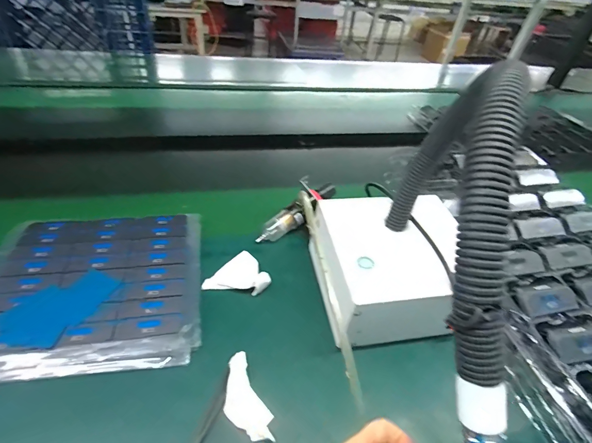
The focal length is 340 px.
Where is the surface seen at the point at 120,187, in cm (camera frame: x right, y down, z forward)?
(-35.6, -7.0, 69.0)

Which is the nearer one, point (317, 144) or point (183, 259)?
point (183, 259)

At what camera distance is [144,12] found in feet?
3.947

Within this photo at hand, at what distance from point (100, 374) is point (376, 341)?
0.321 metres

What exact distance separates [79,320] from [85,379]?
0.068 meters

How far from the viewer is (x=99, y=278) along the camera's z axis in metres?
0.441

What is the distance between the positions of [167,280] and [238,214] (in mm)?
240

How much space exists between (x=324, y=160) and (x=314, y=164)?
26 mm

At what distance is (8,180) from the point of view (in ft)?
2.540

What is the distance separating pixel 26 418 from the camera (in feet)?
1.105

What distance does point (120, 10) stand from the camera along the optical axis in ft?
3.911

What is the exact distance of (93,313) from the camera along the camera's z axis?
1.320 ft

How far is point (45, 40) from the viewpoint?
1341mm

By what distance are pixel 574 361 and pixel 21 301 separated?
63.6 centimetres

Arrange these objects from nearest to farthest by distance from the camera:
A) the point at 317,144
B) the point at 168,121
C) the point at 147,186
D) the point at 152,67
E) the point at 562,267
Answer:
the point at 562,267, the point at 147,186, the point at 317,144, the point at 168,121, the point at 152,67

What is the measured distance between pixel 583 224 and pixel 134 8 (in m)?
1.434

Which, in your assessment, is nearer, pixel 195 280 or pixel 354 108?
pixel 195 280

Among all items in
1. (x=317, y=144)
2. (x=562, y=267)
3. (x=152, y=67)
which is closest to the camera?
(x=562, y=267)

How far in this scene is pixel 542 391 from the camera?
386 millimetres

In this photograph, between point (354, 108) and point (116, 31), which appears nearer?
point (354, 108)

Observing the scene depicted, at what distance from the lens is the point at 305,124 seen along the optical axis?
1075 mm

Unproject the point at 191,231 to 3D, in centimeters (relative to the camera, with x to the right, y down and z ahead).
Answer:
(-15.9, 1.5, 51.9)

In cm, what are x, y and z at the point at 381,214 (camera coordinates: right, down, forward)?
(11.7, -0.9, 46.3)
